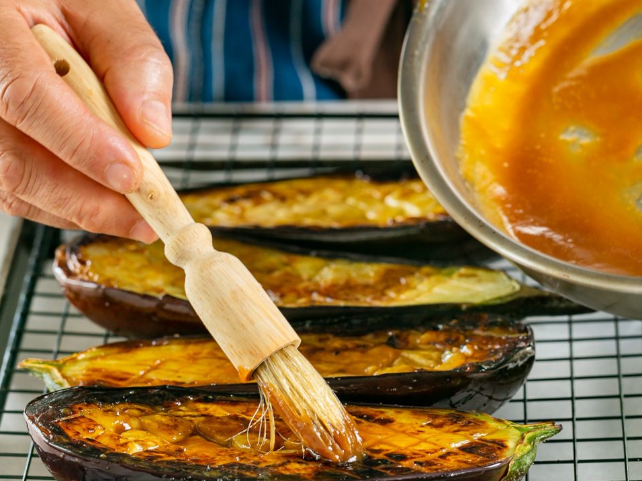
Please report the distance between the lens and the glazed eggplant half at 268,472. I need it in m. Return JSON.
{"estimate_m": 0.67}

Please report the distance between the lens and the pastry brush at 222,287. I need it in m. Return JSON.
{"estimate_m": 0.68}

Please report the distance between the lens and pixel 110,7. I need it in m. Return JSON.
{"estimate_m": 0.73}

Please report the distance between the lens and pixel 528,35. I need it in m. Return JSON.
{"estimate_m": 0.81}

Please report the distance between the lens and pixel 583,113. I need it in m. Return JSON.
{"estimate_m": 0.77}

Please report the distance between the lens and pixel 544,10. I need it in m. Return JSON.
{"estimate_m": 0.81}

